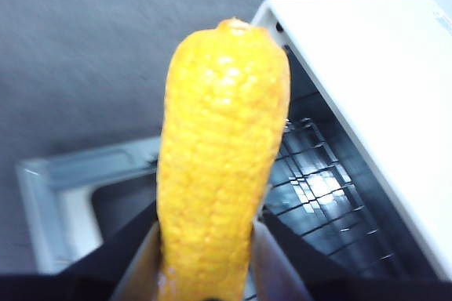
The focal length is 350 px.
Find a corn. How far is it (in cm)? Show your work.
Position in the image: (220, 182)
Edge pixels: (157, 170), (266, 182)
Size in the image = √((266 − 157)² + (182 − 170)²) = 110 px
Physical size ≈ 3.4 cm
Depth = focal length × physical size ÷ size in the image = 350 × 3.4 ÷ 110 = 10.8 cm
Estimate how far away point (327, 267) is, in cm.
8.6
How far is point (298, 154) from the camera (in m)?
0.397
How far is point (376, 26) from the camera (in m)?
0.301
